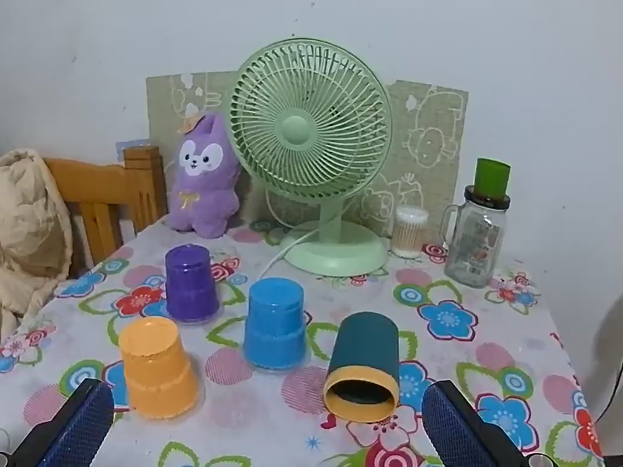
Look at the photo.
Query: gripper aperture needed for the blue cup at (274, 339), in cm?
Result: Approximately 6 cm
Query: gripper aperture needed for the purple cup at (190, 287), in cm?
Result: Approximately 6 cm
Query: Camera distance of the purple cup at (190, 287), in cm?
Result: Approximately 42 cm
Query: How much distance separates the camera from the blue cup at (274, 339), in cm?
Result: Approximately 35 cm
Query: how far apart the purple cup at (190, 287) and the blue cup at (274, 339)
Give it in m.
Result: Approximately 0.13 m
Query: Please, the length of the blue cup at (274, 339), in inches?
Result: Approximately 4 in
